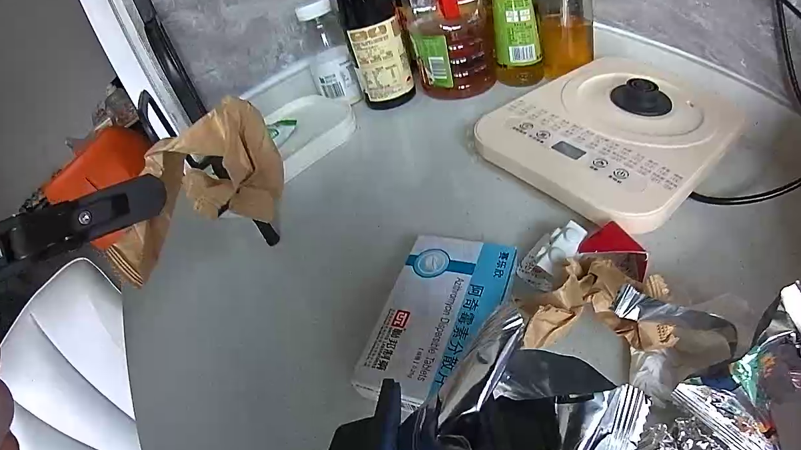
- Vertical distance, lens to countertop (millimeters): 205
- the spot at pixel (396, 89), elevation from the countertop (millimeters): 21
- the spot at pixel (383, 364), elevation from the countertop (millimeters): 23
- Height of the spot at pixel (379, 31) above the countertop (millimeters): 91
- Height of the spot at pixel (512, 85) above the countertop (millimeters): 0
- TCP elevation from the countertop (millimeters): 83
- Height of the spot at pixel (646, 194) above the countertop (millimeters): 28
